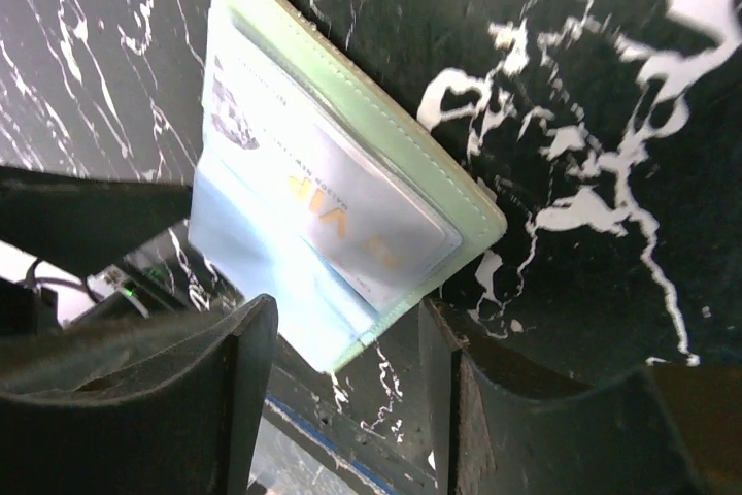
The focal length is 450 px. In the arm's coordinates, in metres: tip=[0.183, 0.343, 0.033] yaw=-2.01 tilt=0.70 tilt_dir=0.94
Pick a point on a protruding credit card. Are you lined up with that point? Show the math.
Protruding credit card: at (366, 222)
Where the gripper would land if lowered vertically: (363, 288)
Error right in the picture ≈ 0.001 m
Error up in the picture ≈ 0.030 m
Picture right, in the arm's axes = (cos(yaw), sin(yaw)) = (cos(-2.01), sin(-2.01)) = (-0.425, -0.905)
Picture up, in the arm's axes = (-sin(yaw), cos(yaw)) = (0.905, -0.425)
Move = error right × picture right + error up × picture up = 0.001 × (-0.425, -0.905) + 0.030 × (0.905, -0.425) = (0.027, -0.014) m
Target = tip + move = (0.183, 0.343) + (0.027, -0.014) = (0.210, 0.329) m
Length of the move = √(0.027² + (-0.014)²) = 0.030 m
Lined up (within 0.02 m)? 0.030 ≥ 0.02, so no
